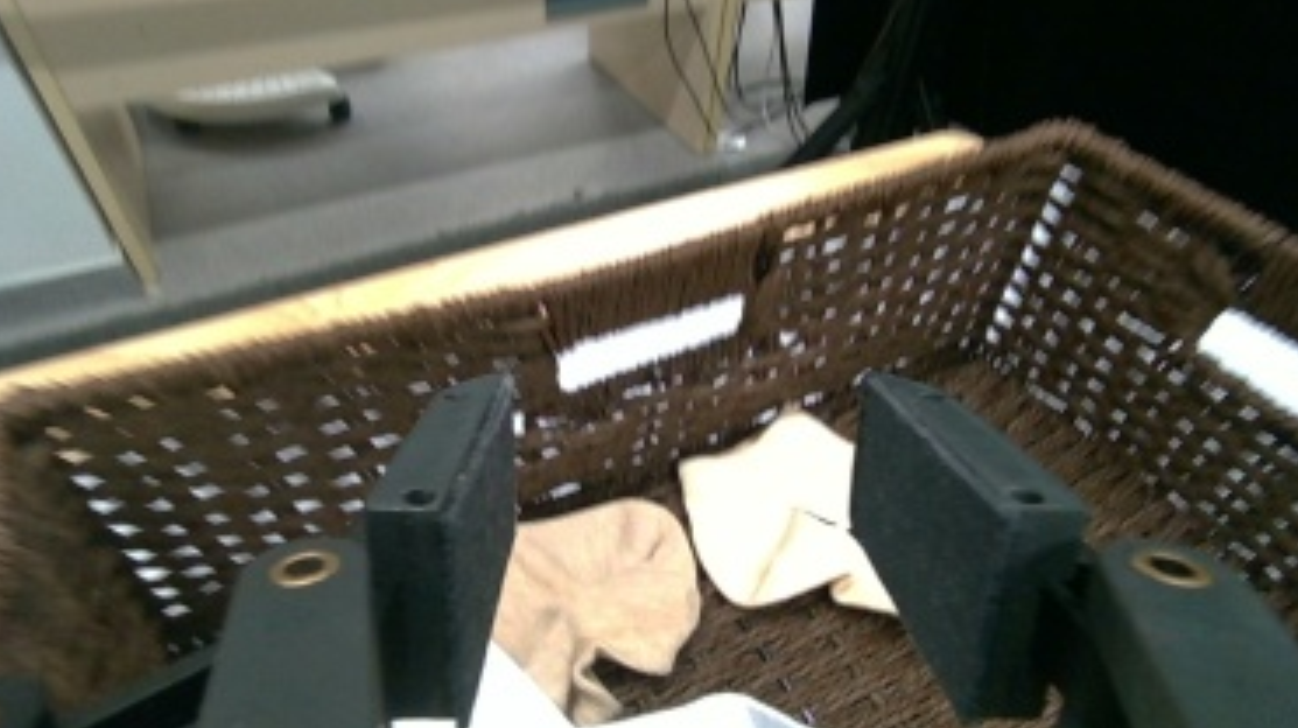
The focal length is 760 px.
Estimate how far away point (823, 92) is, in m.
1.583
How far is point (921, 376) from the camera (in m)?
0.363
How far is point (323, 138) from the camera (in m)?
1.733
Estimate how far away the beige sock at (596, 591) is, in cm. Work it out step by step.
Real span ~ 7.2 cm
Edges: (533, 523), (669, 669)
Span in the image = sqrt((669 - 533)**2 + (669 - 523)**2) = 200 px
Distance from the camera = focal length * real span / span in the image = 760 * 7.2 / 200 = 27.4 cm
